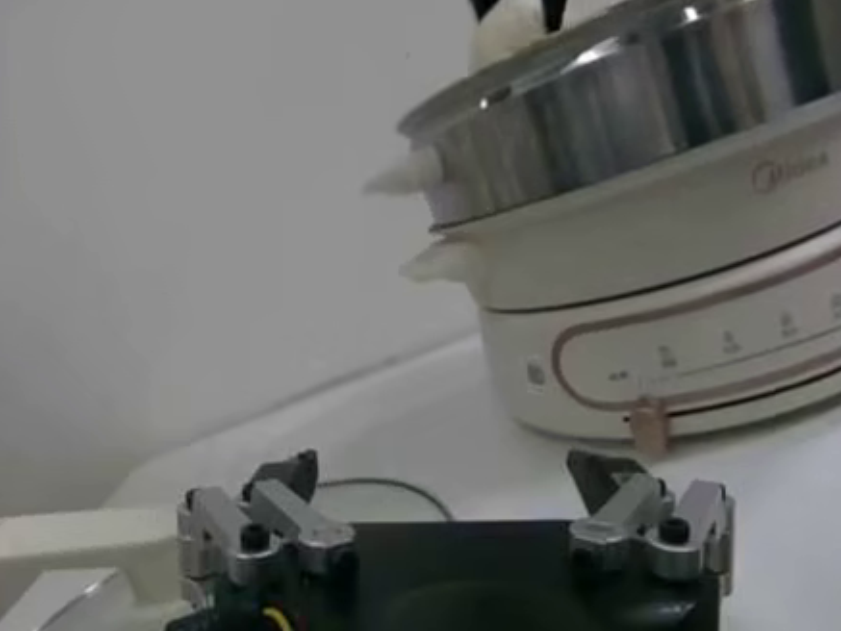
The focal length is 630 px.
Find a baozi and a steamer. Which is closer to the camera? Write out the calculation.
Baozi: at (505, 33), depth ≈ 38.9 cm
Steamer: at (666, 97), depth ≈ 28.2 cm
Comparison: 28.2 < 38.9
Closer: steamer
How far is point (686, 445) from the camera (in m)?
0.337
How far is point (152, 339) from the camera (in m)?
0.735
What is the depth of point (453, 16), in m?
0.706
